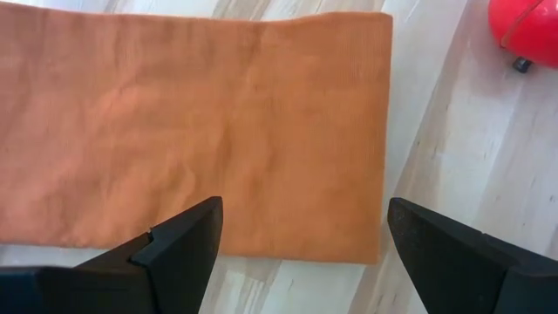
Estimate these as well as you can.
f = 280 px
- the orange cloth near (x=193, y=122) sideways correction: 2.2 in left
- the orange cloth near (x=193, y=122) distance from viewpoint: 5.8 in
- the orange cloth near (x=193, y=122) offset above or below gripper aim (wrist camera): 0.9 in up
